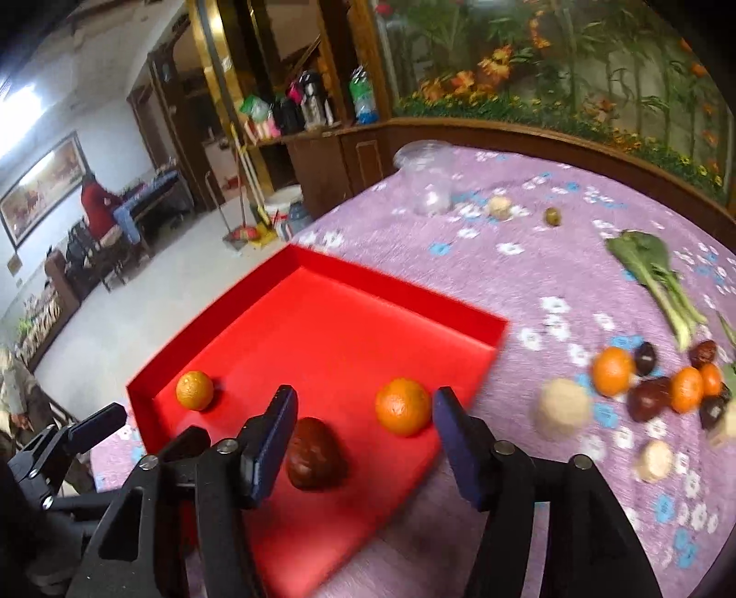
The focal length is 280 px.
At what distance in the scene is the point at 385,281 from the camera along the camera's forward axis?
0.229 metres

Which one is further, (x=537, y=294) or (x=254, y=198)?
(x=254, y=198)

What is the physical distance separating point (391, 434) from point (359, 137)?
143.1 centimetres

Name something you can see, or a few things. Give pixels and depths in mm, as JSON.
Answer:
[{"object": "orange", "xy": [404, 407], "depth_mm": 151}, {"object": "dark red date", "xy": [315, 453], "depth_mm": 141}]

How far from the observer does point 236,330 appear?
0.260m

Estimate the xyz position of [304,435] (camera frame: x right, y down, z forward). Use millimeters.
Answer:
(-34, 67, 149)

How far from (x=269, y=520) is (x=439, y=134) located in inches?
54.48

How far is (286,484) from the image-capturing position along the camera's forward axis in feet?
0.498

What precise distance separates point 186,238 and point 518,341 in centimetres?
340.3

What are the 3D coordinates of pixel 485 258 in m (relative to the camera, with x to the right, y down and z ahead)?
(0.125, -0.061, 0.267)

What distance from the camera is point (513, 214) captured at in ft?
1.047

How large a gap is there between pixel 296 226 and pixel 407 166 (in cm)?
139.7

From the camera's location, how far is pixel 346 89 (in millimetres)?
1105

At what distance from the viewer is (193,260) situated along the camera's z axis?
219.6cm

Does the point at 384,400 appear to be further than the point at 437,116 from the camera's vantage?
No

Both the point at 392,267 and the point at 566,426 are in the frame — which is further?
the point at 392,267

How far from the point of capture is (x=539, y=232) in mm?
282

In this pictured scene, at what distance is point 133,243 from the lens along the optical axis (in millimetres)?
2402
